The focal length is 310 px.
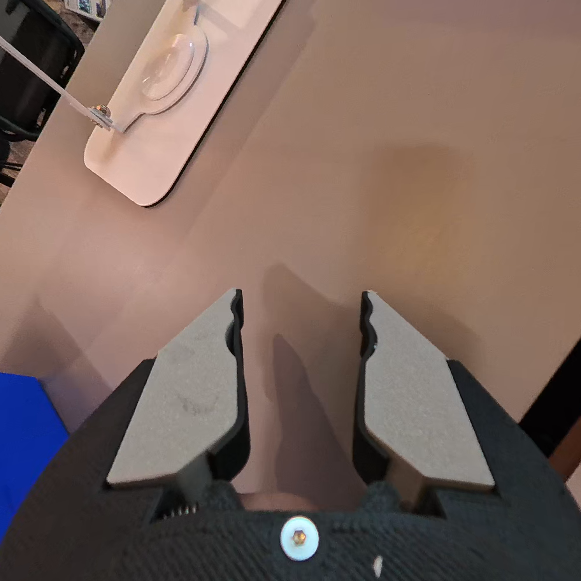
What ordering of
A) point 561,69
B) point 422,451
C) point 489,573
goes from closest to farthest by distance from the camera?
point 489,573, point 422,451, point 561,69

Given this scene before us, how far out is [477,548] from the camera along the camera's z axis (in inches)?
1.71

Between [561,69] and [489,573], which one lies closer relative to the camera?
[489,573]

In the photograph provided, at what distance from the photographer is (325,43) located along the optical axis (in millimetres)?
227

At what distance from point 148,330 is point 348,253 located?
0.155 meters

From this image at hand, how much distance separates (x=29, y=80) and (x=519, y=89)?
6.150ft

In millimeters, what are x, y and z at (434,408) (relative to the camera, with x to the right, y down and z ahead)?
(35, 29, 73)

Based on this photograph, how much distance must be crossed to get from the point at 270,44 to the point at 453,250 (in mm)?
217

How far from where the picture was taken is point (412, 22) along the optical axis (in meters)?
0.195

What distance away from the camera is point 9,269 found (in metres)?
0.375

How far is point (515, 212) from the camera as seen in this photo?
13.6 cm

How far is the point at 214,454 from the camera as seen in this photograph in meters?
0.064

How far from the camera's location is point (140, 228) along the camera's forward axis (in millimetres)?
272

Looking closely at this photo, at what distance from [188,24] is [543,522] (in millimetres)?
400

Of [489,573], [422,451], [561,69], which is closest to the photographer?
[489,573]

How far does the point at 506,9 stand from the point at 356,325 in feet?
0.575

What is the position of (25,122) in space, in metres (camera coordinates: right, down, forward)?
(-1.111, -0.686, 1.451)

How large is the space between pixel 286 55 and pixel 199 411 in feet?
0.847

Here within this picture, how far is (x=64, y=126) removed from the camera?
15.96 inches

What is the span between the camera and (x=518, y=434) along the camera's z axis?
65 millimetres

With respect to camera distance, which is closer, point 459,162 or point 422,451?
point 422,451

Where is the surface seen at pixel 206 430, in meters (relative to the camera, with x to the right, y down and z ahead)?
(-0.019, 0.032, 0.069)

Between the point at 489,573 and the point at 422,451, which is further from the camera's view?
the point at 422,451
